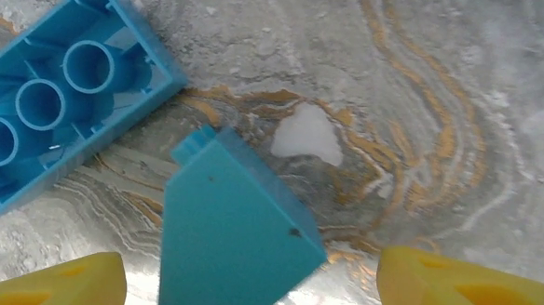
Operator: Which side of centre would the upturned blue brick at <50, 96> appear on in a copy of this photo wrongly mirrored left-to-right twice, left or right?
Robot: left
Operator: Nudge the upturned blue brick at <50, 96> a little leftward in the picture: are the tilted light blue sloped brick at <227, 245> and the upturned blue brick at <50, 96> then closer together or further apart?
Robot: further apart
